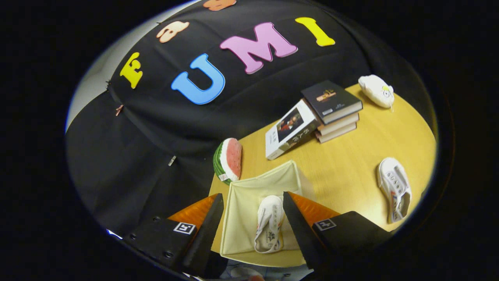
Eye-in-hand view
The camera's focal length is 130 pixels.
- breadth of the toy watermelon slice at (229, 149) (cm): 13.3
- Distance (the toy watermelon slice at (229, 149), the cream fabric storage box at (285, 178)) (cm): 37.9
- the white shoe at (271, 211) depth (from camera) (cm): 32.8
